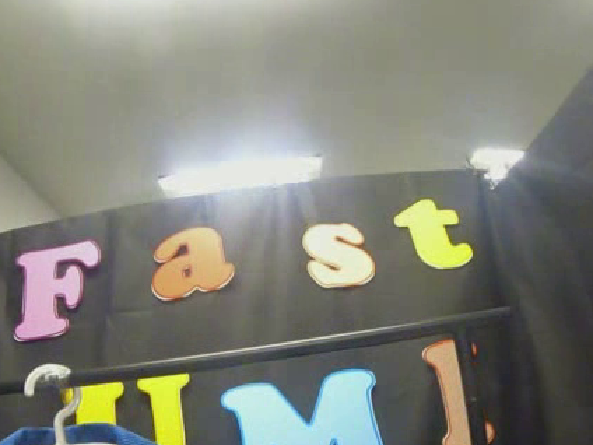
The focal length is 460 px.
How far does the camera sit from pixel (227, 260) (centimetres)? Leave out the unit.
116.9
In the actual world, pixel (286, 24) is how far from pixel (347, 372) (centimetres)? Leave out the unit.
203.2
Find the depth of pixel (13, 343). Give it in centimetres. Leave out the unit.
96.7
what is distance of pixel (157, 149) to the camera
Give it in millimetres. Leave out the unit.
2944
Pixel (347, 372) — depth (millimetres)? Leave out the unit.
932
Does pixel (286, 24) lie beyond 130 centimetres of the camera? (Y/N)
Y.
